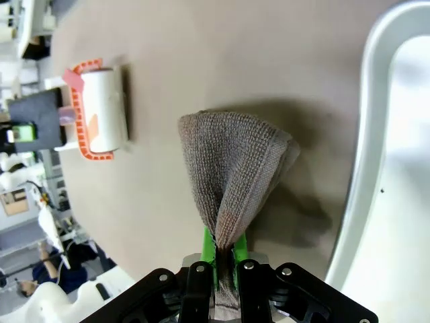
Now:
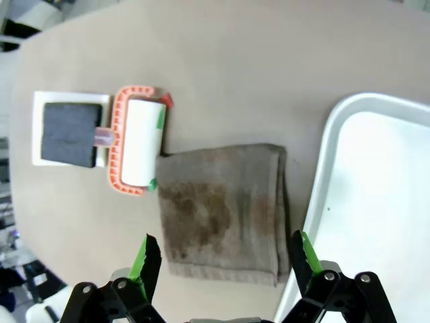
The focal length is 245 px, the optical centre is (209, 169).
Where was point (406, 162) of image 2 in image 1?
out of view
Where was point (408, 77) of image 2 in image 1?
out of view
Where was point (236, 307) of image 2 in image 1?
hidden
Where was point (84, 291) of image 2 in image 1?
on the gripper
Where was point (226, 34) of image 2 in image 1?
out of view
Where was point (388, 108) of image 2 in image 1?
out of view
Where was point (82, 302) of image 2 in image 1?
on the gripper
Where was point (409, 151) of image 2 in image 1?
out of view
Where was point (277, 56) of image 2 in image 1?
out of view
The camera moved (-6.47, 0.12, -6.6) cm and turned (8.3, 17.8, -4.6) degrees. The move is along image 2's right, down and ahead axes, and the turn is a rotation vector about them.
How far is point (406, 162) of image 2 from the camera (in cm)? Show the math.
In image 1: out of view, so can't triangulate
Estimated depth: about 18.1 cm
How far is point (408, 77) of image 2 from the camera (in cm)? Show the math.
In image 1: out of view, so can't triangulate
Estimated depth: about 16.7 cm
